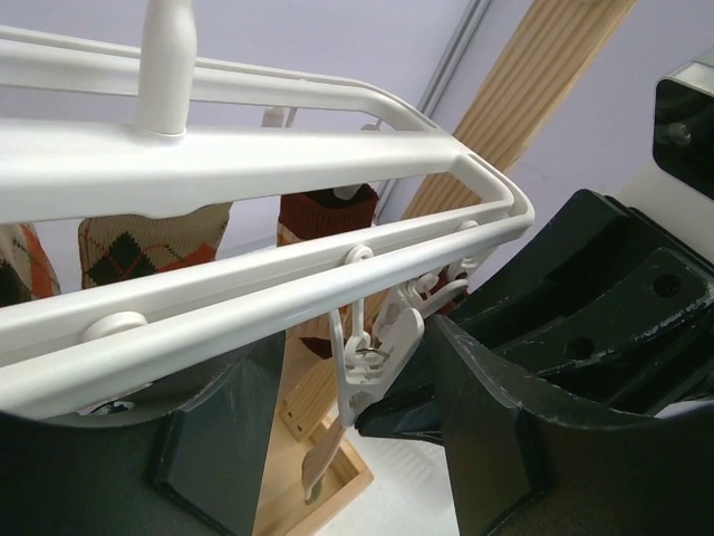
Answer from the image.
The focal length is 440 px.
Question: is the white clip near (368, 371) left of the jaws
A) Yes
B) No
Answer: B

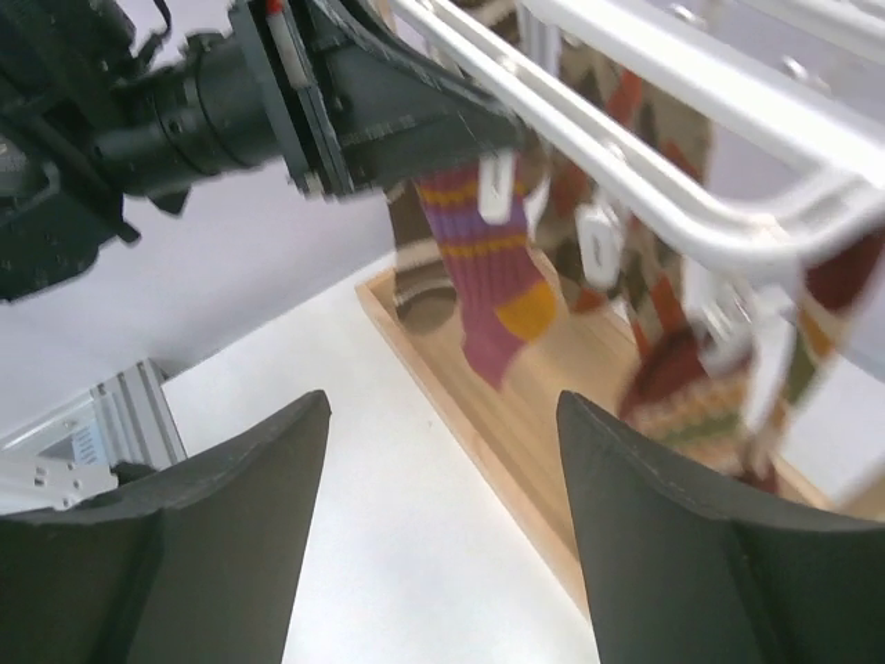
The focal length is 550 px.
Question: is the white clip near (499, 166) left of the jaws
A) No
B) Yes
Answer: A

